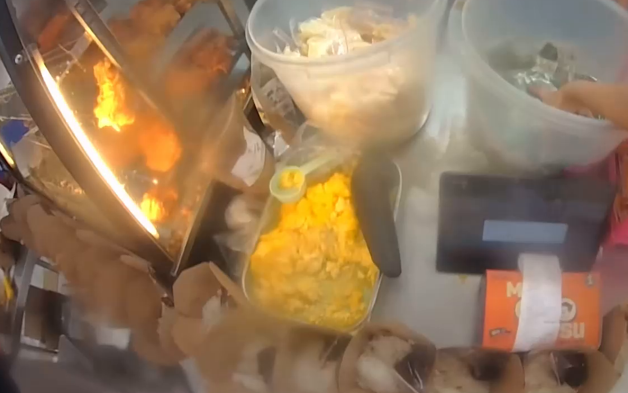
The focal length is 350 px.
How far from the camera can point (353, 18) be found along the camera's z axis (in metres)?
0.59

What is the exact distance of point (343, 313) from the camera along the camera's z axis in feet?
1.65

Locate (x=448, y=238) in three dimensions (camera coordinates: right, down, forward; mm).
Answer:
(188, 60, 459)

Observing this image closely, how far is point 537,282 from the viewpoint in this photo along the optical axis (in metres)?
0.36

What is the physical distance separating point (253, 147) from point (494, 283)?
40.5 cm

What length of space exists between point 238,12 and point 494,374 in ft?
2.27

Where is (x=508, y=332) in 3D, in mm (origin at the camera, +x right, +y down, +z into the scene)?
(242, 182, 371)

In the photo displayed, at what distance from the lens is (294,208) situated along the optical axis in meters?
0.56

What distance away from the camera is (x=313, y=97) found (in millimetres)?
533

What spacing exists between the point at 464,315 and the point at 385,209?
0.21 meters

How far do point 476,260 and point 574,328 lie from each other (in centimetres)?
17.8

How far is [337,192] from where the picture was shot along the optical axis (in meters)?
0.53

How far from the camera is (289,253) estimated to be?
0.56 metres

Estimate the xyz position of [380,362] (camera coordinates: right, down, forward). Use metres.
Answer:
(0.081, 0.230, 0.433)

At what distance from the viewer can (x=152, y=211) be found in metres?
0.47

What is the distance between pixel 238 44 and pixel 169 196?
0.28 metres

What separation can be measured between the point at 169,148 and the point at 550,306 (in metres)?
0.56

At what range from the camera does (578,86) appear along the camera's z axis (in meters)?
0.29
